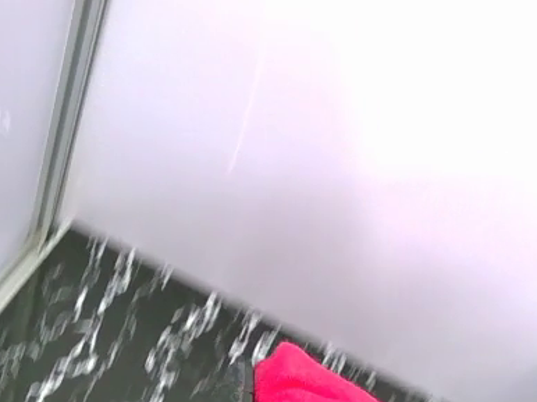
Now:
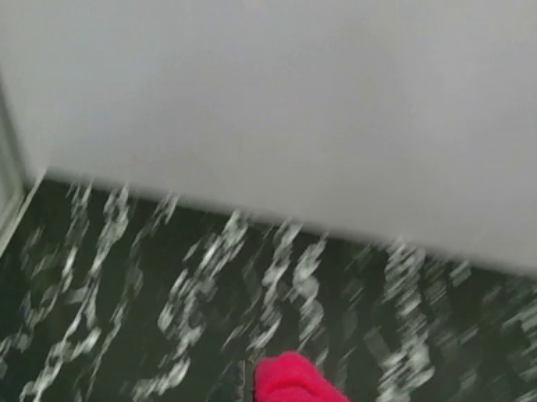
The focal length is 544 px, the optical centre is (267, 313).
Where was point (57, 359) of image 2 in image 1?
[61, 373]
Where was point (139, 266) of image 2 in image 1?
[135, 316]
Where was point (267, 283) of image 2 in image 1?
[231, 354]
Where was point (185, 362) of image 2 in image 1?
[160, 399]
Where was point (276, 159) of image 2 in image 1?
[260, 264]
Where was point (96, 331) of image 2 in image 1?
[95, 358]
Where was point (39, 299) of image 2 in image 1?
[52, 322]
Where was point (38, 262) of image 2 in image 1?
[55, 292]
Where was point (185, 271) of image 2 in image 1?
[169, 328]
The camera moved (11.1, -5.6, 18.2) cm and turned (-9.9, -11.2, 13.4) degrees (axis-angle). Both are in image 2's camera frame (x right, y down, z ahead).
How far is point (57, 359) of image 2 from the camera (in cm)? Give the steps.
In image 1: (61, 373)
Lens distortion: small
With the camera's turn undone = (61, 373) rotated by (9.9, 11.2, -13.4) degrees = (184, 310)
Shift in x = 184 - 57 = 127 px
Pixels from centre = 184 - 267 = -83 px
Depth = (focal length * move right - pixels from centre * move ahead) / shift = (544 * 11.1 - (-83) * 18.2) / 127 = (6038.4 - (-1510.6)) / 127 = 7549 / 127 = 59.4 cm
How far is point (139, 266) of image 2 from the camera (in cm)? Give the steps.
In image 1: (135, 316)
Lens distortion: small
With the camera's turn undone = (135, 316) rotated by (9.9, 11.2, -13.4) degrees = (236, 241)
Shift in x = 236 - 139 = 97 px
Pixels from centre = 236 - 267 = -31 px
Depth = (focal length * move right - pixels from centre * move ahead) / shift = (544 * 11.1 - (-31) * 18.2) / 97 = (6038.4 - (-564.2)) / 97 = 6602.6 / 97 = 68.1 cm
